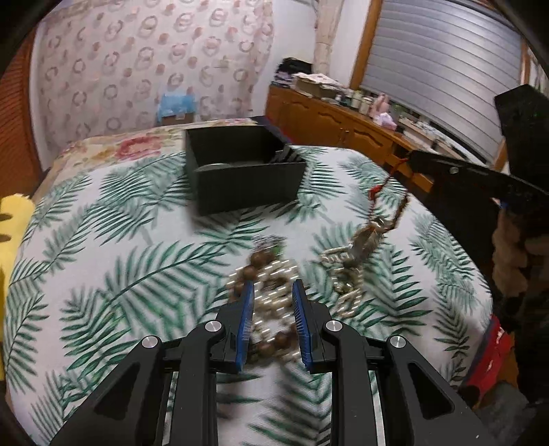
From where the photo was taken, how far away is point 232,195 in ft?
0.709

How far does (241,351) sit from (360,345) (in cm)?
4.5

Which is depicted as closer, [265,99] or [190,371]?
[190,371]

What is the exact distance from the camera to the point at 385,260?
224 mm

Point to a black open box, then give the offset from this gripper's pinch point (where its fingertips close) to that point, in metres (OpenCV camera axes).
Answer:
[247,185], offset (-0.028, -0.085, 0.085)

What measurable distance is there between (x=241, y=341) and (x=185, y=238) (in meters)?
0.144

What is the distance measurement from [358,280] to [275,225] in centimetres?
10.5

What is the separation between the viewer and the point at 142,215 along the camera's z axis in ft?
0.662

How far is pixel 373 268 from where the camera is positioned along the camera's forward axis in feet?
0.695

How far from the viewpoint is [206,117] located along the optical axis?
1.802 meters

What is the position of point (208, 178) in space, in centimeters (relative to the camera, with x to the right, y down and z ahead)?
(-6.2, -5.1, 18.7)

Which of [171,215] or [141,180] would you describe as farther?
[141,180]

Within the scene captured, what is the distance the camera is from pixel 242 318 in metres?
0.086

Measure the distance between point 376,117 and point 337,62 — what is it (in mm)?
960

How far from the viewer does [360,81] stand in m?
1.494

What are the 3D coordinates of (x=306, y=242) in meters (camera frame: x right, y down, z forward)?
(0.034, 0.009, 0.221)

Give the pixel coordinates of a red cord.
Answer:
[377,189]

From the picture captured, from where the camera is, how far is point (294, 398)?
0.369 ft

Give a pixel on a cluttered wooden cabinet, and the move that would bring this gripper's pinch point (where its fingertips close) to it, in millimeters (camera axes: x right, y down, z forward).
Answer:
(336, 120), offset (474, -895, 1257)

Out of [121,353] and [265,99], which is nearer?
[121,353]
